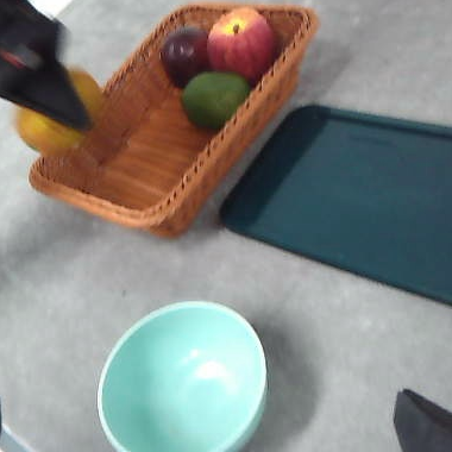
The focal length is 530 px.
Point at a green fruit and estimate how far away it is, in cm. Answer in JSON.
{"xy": [214, 95], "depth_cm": 51.1}
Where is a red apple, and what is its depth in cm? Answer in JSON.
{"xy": [238, 36], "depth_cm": 51.7}
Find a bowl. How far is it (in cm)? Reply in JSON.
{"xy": [182, 376], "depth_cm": 42.3}
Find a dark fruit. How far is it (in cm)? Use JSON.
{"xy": [186, 49], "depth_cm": 55.5}
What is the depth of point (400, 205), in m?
0.44
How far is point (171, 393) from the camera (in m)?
0.42
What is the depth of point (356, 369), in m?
0.38
